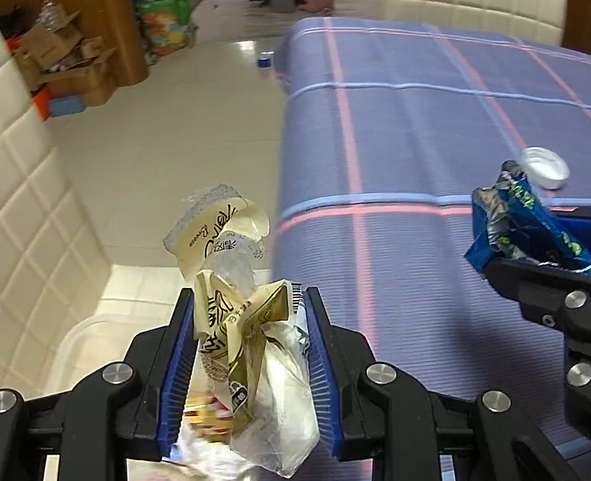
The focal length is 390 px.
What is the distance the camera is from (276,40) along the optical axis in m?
2.383

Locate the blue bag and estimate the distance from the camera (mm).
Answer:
[520, 227], 122 mm

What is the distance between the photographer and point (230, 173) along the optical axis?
1483mm

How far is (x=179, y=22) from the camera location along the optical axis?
2.196 m

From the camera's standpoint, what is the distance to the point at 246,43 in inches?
93.27

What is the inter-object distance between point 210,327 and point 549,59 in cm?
60.3

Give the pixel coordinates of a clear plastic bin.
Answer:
(81, 348)

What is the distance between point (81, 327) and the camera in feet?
1.144

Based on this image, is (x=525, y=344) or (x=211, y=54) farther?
(x=211, y=54)

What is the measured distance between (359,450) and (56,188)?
0.484 meters

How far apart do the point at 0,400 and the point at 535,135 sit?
40.5 cm

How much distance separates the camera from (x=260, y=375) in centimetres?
10.1

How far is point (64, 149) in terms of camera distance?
1.629 metres

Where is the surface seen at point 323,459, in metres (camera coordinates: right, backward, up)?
(0.015, -0.152, -0.097)

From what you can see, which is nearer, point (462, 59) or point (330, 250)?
point (330, 250)

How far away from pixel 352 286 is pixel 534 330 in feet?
0.369

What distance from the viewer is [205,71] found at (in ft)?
6.814

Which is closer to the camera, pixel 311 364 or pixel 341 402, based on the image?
pixel 341 402

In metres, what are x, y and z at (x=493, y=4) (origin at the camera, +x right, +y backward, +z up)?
(0.390, -0.562, 0.428)
